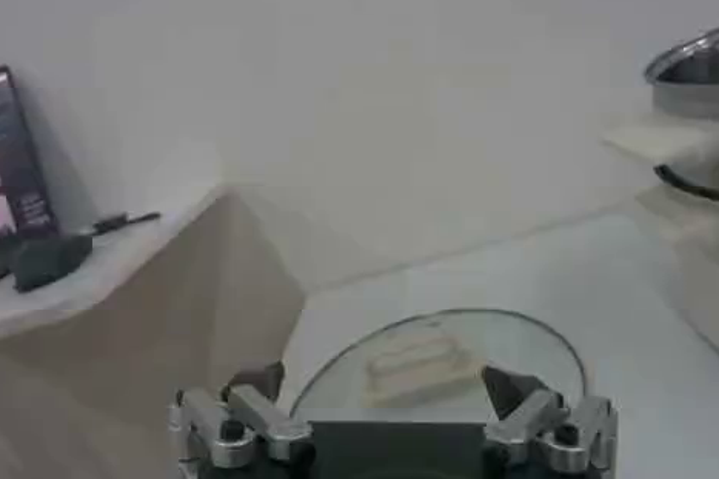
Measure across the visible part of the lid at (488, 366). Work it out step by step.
True size ~ 27.3 cm
Edges: (325, 366), (581, 366)
Apparent size = 581 - 325 = 256 px
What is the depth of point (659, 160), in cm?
31.0
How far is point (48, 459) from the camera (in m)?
1.016
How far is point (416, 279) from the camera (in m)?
0.709
